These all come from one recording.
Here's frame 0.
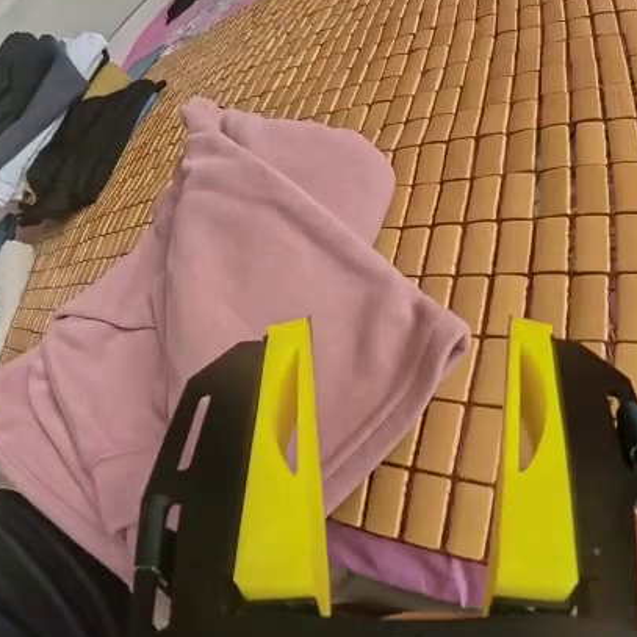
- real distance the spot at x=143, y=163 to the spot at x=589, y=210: 79.9 centimeters
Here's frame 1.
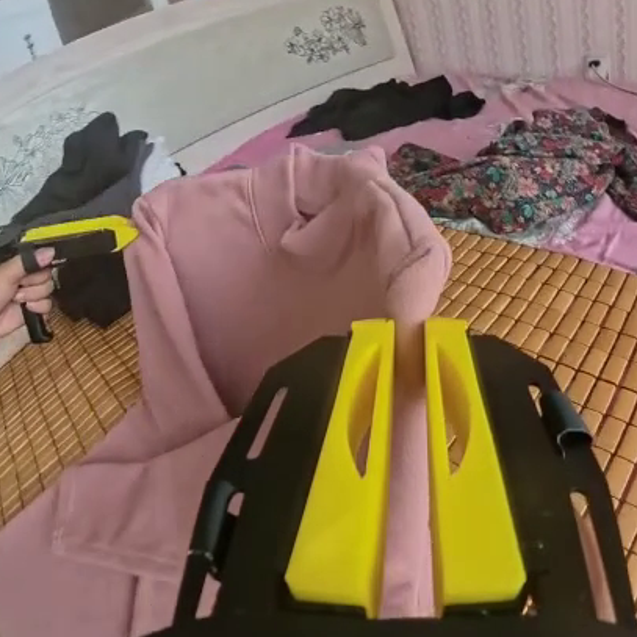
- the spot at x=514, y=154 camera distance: 80.2 centimeters
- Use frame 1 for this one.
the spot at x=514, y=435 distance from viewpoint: 7.6 centimeters
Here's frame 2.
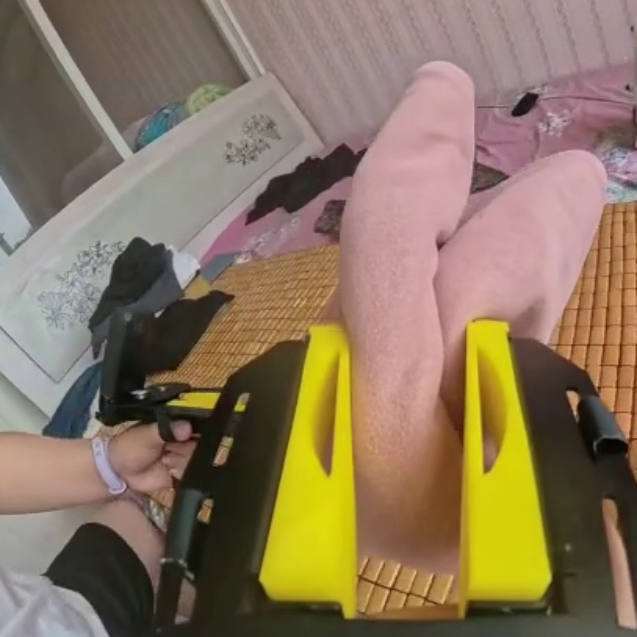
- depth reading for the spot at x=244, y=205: 242.9 centimeters
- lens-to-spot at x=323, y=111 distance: 266.5 centimeters
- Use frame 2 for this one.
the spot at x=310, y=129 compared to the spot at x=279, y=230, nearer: The spot at x=279, y=230
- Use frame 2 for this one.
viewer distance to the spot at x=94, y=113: 195.4 centimeters
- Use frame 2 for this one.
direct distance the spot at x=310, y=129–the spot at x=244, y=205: 79.3 centimeters
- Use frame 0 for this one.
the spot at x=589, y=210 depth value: 26.3 centimeters
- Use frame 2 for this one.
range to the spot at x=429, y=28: 198.6 centimeters
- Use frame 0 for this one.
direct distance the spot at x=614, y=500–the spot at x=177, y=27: 176.9 centimeters
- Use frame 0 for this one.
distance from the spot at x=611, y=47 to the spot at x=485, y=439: 38.0 centimeters
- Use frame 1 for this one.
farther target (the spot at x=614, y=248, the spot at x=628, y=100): The spot at x=628, y=100
